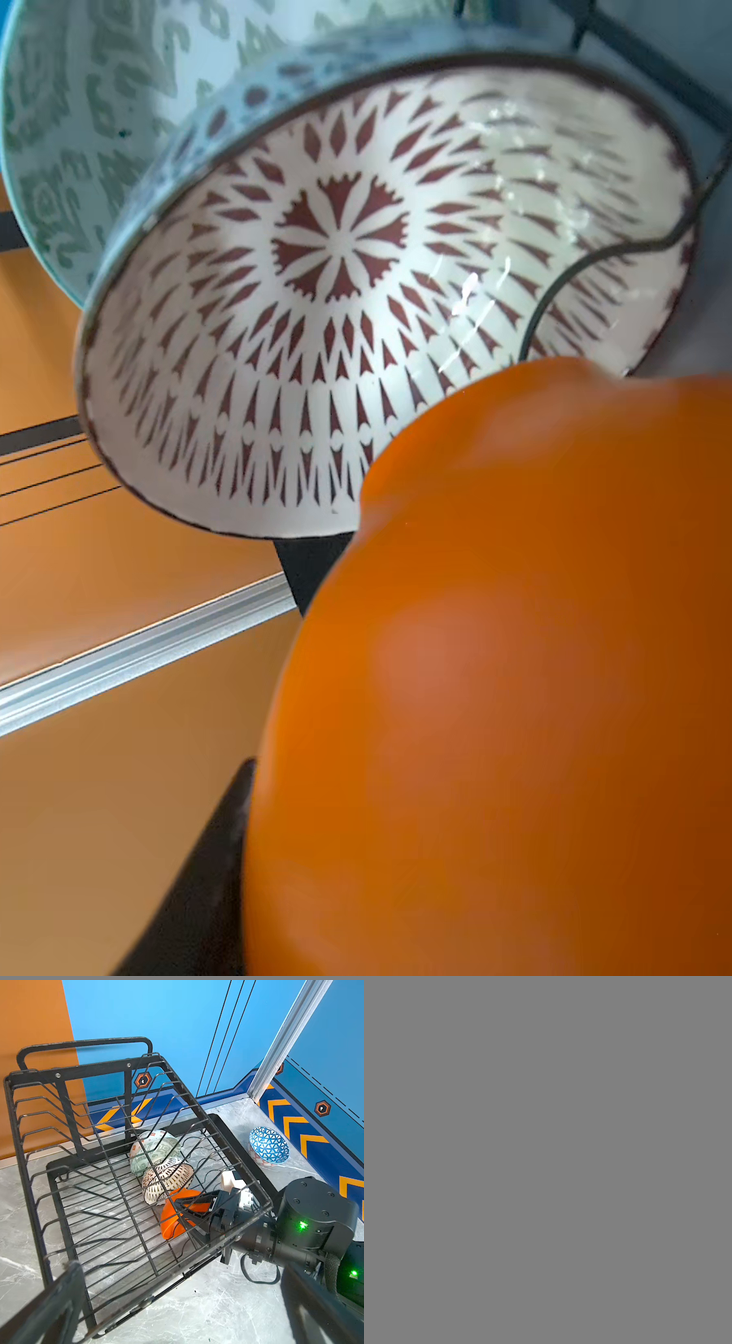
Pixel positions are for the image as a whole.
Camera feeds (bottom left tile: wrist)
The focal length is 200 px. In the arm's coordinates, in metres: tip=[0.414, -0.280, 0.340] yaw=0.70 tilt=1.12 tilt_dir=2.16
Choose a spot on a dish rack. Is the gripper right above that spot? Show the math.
Dish rack: pixel (89, 1070)
Going straight down, the gripper lands at: (141, 1311)
Offset right in the image: about -0.112 m
Offset up in the image: about 0.245 m
Image right, in the arm's axes = (cos(yaw), sin(yaw)) = (cos(0.70), sin(0.70)) = (0.765, 0.644)
Image up, in the arm's axes = (-sin(yaw), cos(yaw)) = (-0.644, 0.765)
Move = offset right * image right + offset up * image up = -0.112 * (0.765, 0.644) + 0.245 * (-0.644, 0.765) = (-0.243, 0.115) m
Target = tip + move = (0.414, -0.280) + (-0.243, 0.115) = (0.171, -0.165) m
Distance to move = sqrt((-0.243)^2 + 0.115^2) = 0.269 m
Lined up (within 0.02 m)? 0.269 >= 0.02, so no
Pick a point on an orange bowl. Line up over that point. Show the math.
Orange bowl: pixel (168, 1229)
Going straight down, the gripper lands at: (141, 1311)
Offset right in the image: about 0.035 m
Offset up in the image: about 0.116 m
Image right, in the arm's axes = (cos(yaw), sin(yaw)) = (cos(0.70), sin(0.70)) = (0.765, 0.644)
Image up, in the arm's axes = (-sin(yaw), cos(yaw)) = (-0.644, 0.765)
Move = offset right * image right + offset up * image up = 0.035 * (0.765, 0.644) + 0.116 * (-0.644, 0.765) = (-0.048, 0.111) m
Target = tip + move = (0.414, -0.280) + (-0.048, 0.111) = (0.366, -0.169) m
Distance to move = sqrt((-0.048)^2 + 0.111^2) = 0.121 m
Lined up already (within 0.02 m)? 0.121 >= 0.02, so no
